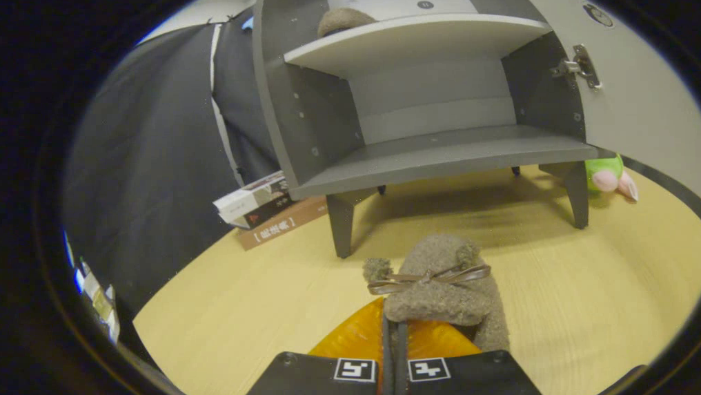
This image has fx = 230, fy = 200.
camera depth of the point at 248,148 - 0.889m
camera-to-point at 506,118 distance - 0.377m
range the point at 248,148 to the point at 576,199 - 1.040m
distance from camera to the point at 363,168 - 0.255m
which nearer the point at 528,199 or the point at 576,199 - The point at 576,199
